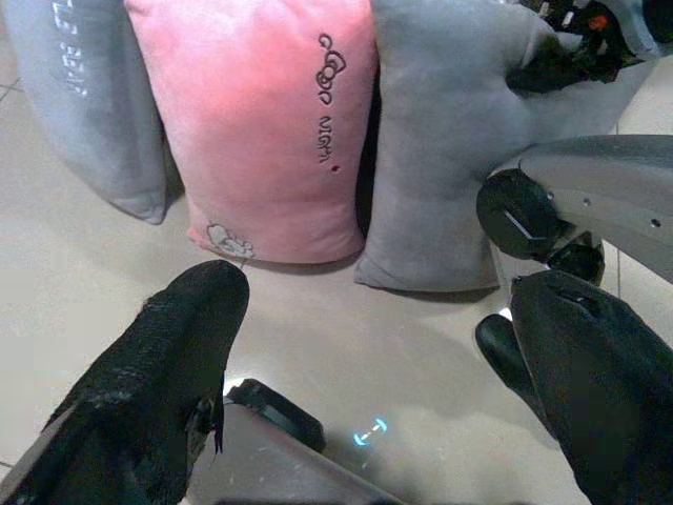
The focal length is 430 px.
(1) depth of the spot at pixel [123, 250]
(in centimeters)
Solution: 68.0 centimeters
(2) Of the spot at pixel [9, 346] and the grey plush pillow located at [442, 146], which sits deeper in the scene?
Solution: the spot at pixel [9, 346]
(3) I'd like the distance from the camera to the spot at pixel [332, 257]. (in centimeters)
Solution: 64.0 centimeters
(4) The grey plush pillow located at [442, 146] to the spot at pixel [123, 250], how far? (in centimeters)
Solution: 52.3 centimeters
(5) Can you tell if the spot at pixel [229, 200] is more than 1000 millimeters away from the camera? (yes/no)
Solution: no
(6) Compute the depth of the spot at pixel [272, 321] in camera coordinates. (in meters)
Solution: 0.648 meters
